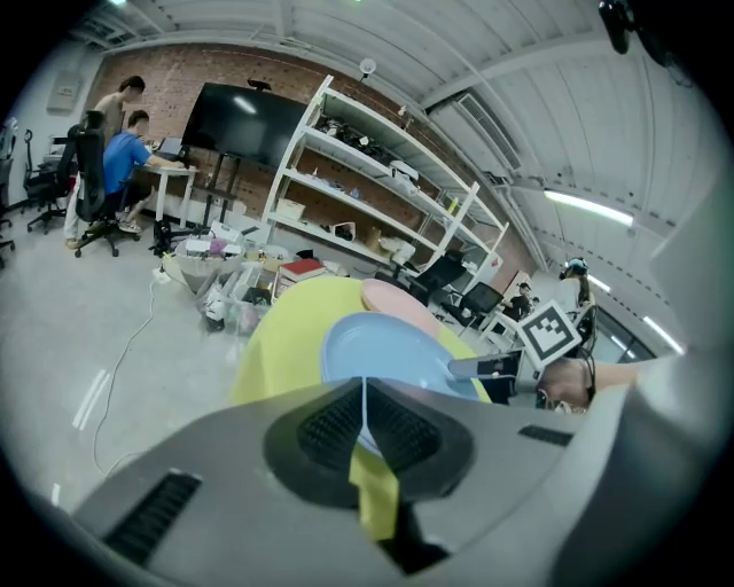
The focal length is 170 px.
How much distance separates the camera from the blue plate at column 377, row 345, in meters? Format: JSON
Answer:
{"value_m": 0.283}
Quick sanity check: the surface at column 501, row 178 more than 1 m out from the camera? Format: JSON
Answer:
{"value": true}
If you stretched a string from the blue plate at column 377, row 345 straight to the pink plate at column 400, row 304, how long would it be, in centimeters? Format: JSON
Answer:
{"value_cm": 28.4}
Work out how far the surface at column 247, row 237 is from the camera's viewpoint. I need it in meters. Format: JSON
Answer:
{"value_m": 1.868}
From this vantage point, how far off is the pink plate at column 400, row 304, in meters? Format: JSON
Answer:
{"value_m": 0.546}
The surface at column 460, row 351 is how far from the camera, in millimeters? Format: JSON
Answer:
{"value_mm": 472}
